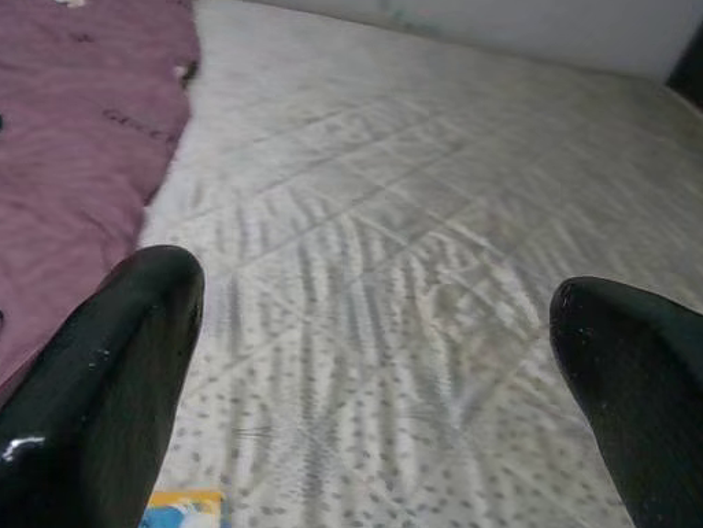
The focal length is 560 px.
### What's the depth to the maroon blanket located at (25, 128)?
Approximately 65.0 cm.

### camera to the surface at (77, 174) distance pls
Close to 60.4 cm.

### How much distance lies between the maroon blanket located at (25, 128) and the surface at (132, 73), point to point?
Somewhere around 20.8 cm.

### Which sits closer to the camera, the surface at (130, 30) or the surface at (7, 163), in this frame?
The surface at (7, 163) is the nearer one.

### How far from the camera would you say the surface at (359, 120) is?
Somewhere near 92.7 cm.

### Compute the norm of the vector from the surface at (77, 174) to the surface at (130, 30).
About 41.2 cm.

